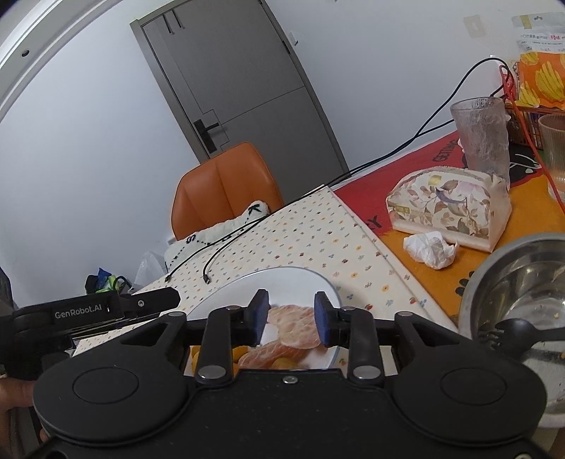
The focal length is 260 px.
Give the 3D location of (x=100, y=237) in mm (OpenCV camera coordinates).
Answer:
(-1423, 34, 1599)

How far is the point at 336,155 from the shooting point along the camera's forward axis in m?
1.76

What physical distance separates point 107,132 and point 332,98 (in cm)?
147.5

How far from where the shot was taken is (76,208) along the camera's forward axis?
1476 mm

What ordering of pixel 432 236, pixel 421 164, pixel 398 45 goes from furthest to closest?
pixel 398 45, pixel 421 164, pixel 432 236

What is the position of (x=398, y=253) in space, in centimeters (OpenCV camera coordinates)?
(12.3, 2.3, 28.5)

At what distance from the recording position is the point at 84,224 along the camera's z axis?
5.024 feet

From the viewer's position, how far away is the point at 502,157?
0.774ft

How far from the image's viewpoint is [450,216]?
0.762ft

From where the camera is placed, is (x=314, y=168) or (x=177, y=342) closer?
(x=177, y=342)

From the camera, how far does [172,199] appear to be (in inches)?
64.81

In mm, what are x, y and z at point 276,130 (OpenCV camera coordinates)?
(-93, -664, 1619)

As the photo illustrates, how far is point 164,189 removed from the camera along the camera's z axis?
5.282 feet

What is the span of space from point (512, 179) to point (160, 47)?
1.89 metres

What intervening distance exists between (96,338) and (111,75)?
66.91 inches

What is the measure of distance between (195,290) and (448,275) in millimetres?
390

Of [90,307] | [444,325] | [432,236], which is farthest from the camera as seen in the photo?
[432,236]

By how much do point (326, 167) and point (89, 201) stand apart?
1.73 metres

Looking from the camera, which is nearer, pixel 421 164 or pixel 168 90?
pixel 421 164

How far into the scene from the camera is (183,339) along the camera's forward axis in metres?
0.08

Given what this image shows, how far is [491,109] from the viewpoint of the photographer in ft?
0.71

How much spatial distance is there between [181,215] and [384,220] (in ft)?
2.64

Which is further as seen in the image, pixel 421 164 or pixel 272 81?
pixel 272 81
